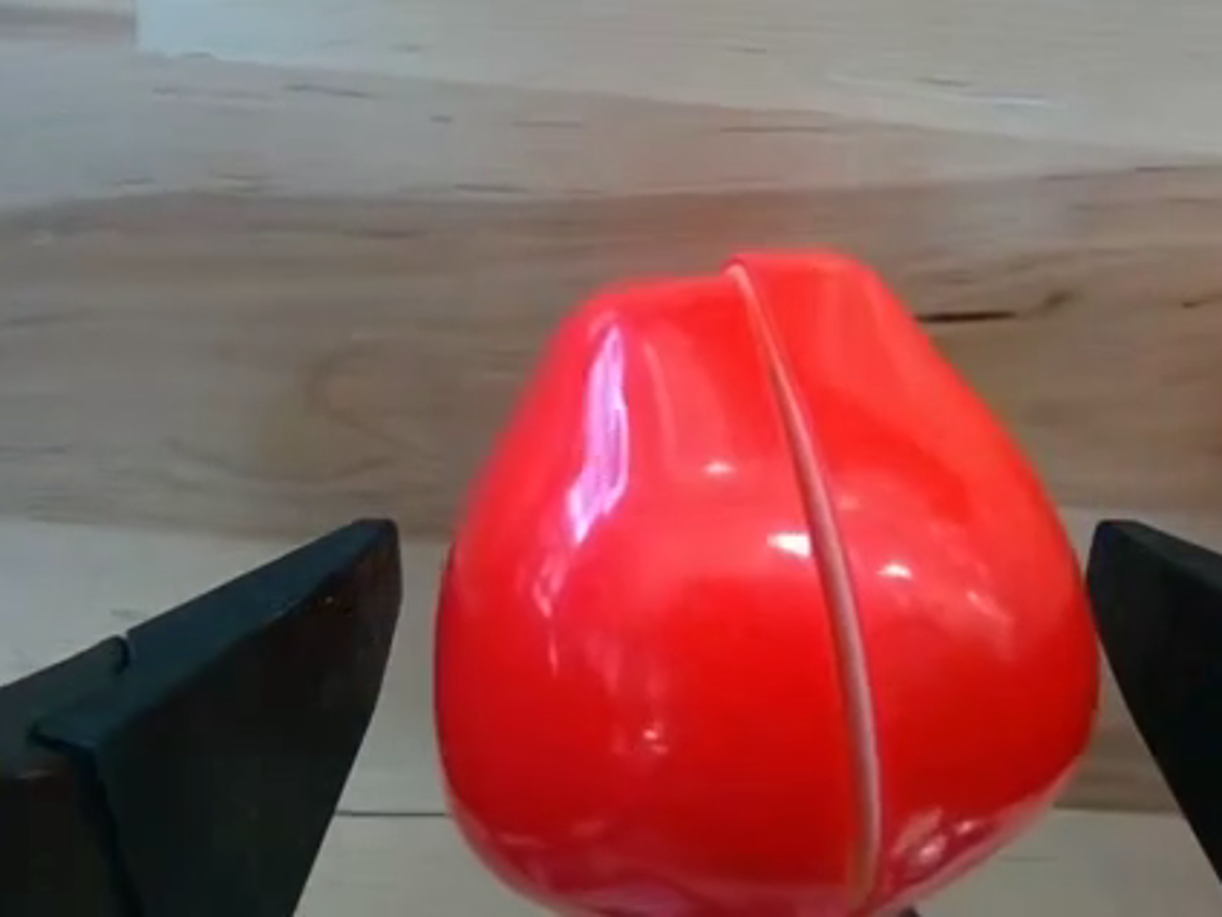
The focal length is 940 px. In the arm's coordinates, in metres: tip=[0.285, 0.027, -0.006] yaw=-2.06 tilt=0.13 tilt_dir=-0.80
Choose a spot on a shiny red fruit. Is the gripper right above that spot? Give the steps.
Shiny red fruit: pixel (759, 598)
Going straight down, the gripper lands at: (768, 570)
Offset right in the image ≈ -0.005 m
Offset up in the image ≈ 0.012 m (measured parallel to the ground, though from here the point appears below the landing spot)
Image right, in the arm's axes = (cos(yaw), sin(yaw)) = (cos(-2.06), sin(-2.06)) = (-0.470, -0.883)
Image up, in the arm's axes = (-sin(yaw), cos(yaw)) = (0.883, -0.470)
Move = offset right · image right + offset up · image up = -0.005 · (-0.470, -0.883) + 0.012 · (0.883, -0.470) = (0.013, -0.001) m
Goal = tip + move = (0.285, 0.027) + (0.013, -0.001) = (0.298, 0.026) m
Distance to move = √(0.013² + (-0.001)²) = 0.013 m
Lined up (within 0.02 m)? 0.013 < 0.02, so yes
